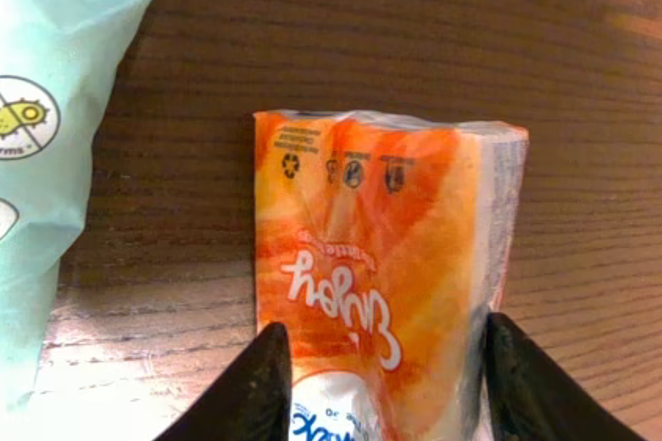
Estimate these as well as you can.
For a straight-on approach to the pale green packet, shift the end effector fifty-two millimetres to the left and sixty-two millimetres up.
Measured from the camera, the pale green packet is seventy-two millimetres away.
